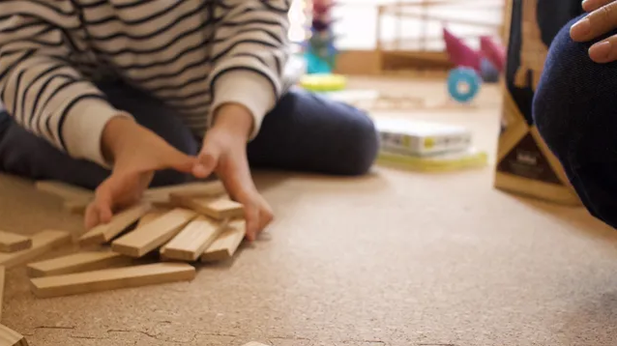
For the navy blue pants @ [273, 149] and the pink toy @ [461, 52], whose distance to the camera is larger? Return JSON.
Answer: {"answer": "pink toy"}
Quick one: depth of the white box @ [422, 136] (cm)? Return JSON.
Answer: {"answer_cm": 117.7}
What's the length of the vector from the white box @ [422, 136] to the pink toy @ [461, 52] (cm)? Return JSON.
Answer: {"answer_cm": 60.4}
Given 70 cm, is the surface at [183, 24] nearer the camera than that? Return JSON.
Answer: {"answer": false}
